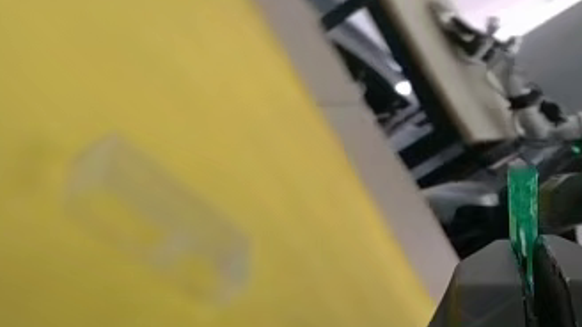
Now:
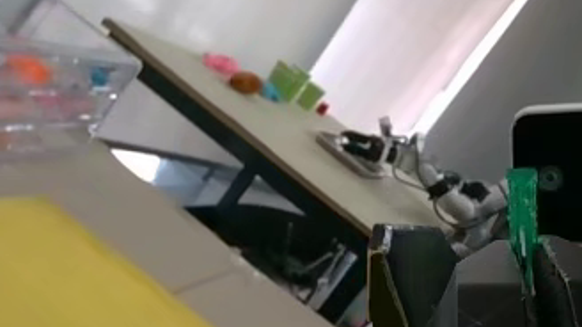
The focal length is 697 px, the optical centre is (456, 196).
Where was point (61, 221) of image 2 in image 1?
[245, 5]
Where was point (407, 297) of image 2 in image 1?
moved
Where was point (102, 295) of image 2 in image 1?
[269, 85]
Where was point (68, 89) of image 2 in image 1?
out of view
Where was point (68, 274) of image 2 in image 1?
[247, 55]
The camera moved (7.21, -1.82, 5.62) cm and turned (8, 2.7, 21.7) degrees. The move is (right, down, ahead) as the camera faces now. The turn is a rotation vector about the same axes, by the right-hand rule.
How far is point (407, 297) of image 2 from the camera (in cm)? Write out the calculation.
In image 1: it moved, so can't triangulate
Depth ≈ 14.5 cm
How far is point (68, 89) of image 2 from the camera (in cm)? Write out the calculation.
In image 1: out of view, so can't triangulate
Depth ≈ 63.7 cm
